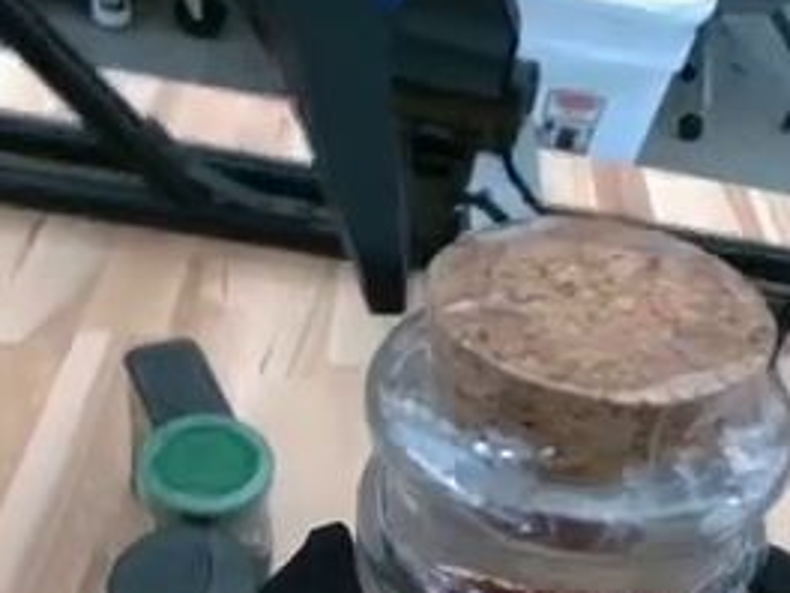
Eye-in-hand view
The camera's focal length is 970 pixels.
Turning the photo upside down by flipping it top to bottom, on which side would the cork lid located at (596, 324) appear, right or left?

right

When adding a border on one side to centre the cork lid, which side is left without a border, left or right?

left

